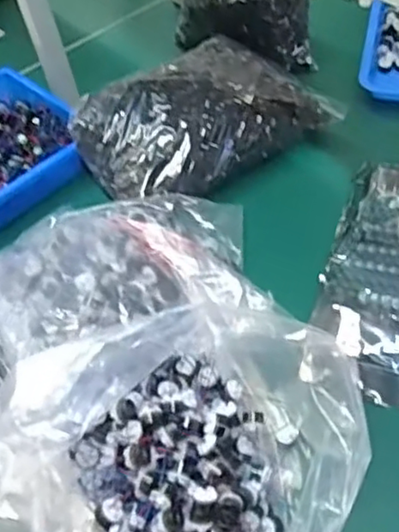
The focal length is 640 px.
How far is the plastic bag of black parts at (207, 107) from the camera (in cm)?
92.7
